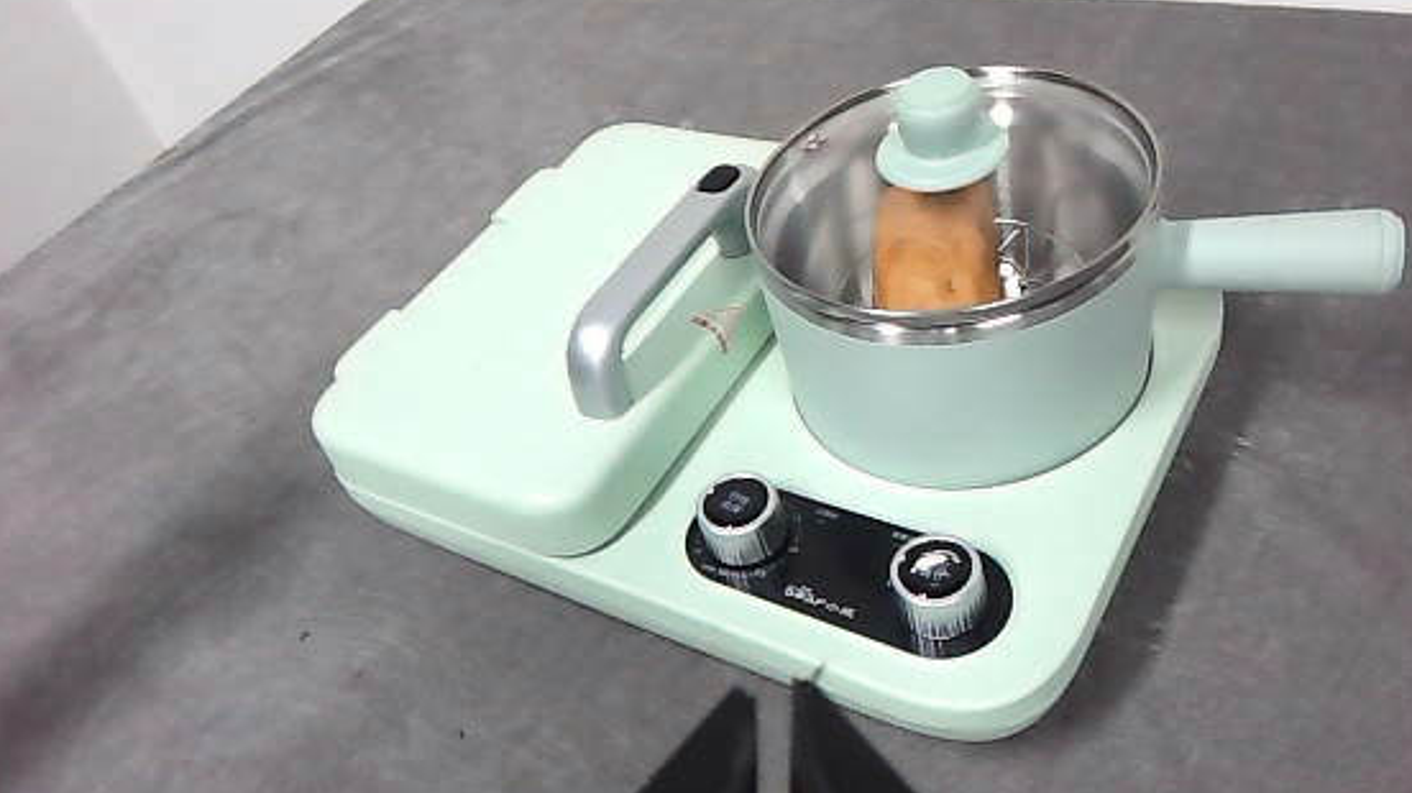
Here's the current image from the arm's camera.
Planning a pinch grasp: is the knob at pixel 937,579 narrower than the 0.59 in finger gap?
No
Estimate how far from the lens the knob at pixel 937,579 is.
I'd say 16.0 in.
